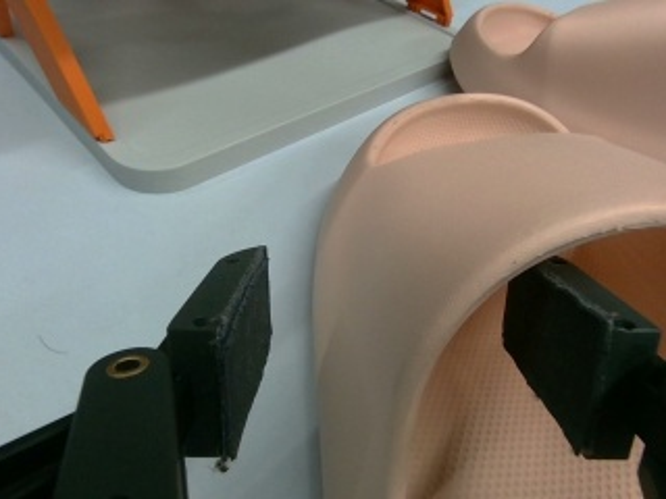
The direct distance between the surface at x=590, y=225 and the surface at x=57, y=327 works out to 0.148 meters.
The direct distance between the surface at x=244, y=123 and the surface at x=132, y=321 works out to 0.106 meters.
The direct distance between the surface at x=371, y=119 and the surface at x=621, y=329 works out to 0.193 meters.
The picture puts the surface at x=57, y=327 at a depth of 0.143 meters.
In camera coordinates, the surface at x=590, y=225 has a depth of 0.071 meters.
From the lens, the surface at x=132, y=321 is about 0.147 meters away.
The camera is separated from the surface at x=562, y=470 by 0.108 meters.
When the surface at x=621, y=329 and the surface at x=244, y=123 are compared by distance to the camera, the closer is the surface at x=621, y=329.
